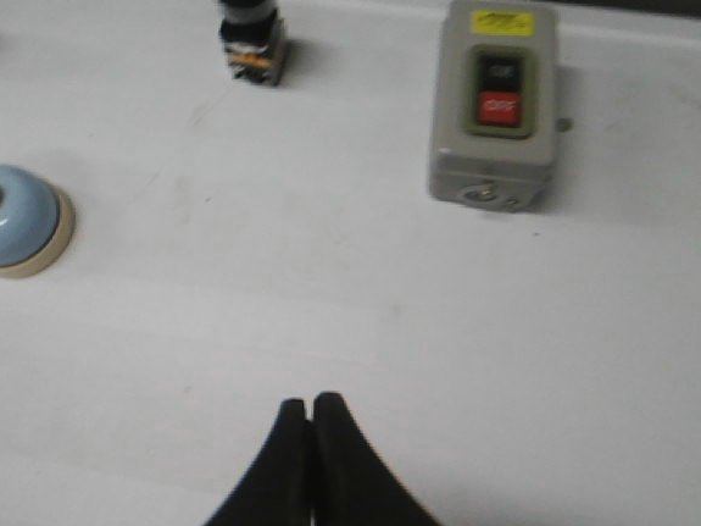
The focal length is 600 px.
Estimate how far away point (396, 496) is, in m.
0.08
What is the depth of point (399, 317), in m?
0.32
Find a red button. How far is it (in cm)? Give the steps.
Location: (499, 106)
Edges: (478, 109), (519, 109)
Apparent span = 519 - 478 = 41 px
Actual span: about 2.0 cm
Distance from the camera = focal length * actual span / apparent span = 600 * 2.0 / 41 = 29.3 cm
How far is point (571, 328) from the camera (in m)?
0.31
